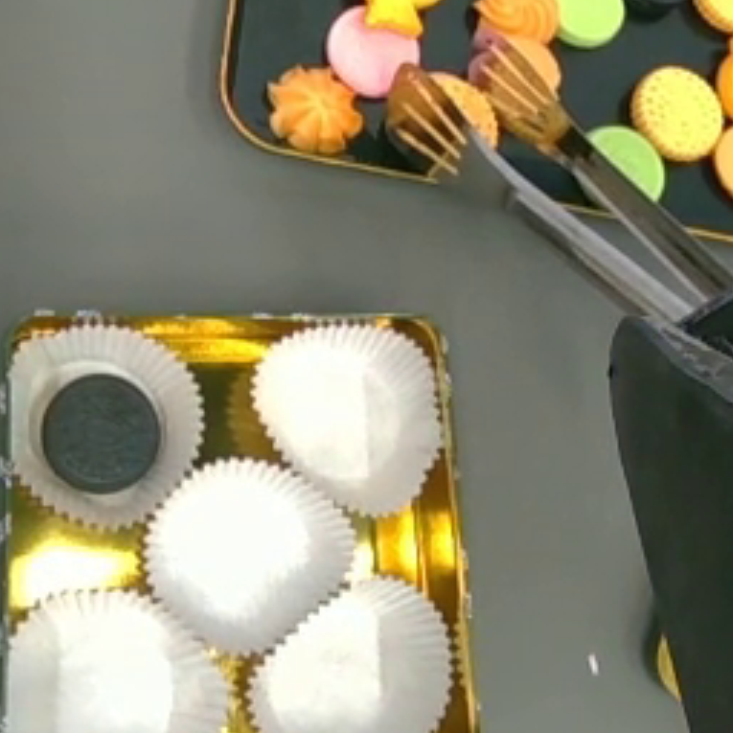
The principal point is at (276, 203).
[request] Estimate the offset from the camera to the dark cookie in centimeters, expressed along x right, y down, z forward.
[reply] (-6.8, 8.6, 43.2)
